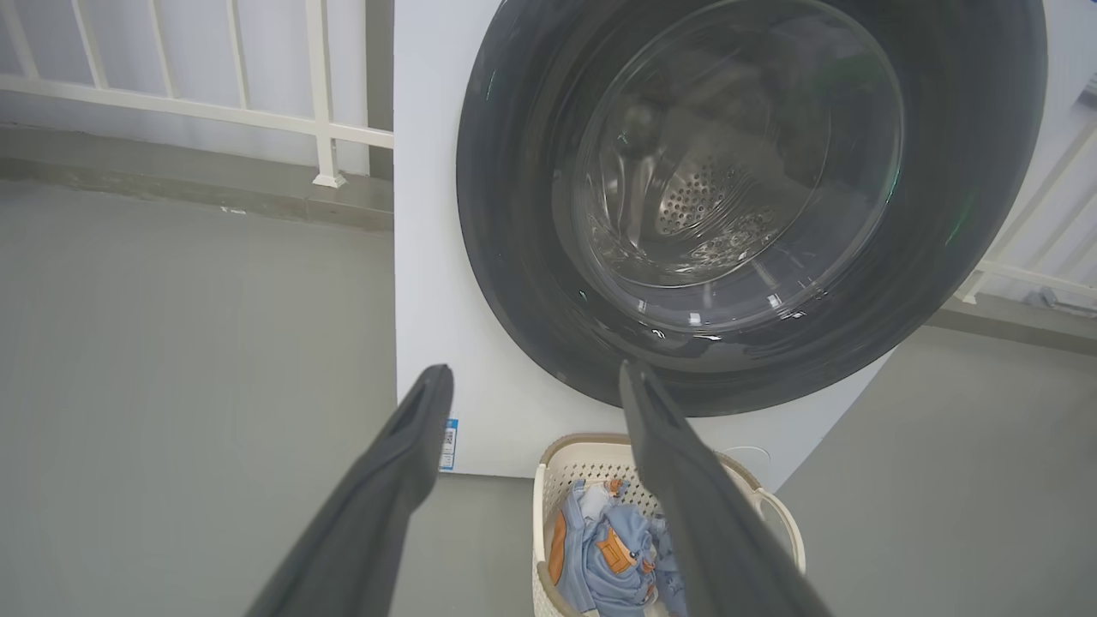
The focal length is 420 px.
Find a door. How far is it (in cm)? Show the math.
Location: (513, 214)
Edge pixels: (458, 208), (1009, 208)
Size in the image = 1009 - 458 = 551 px
Physical size ≈ 46.2 cm
Depth = focal length · physical size / size in the image = 420 · 46.2 / 551 = 35.2 cm
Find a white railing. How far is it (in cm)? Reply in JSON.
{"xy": [321, 93], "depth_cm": 95.0}
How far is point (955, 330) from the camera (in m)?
1.285
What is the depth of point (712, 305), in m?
0.468
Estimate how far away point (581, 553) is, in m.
0.462
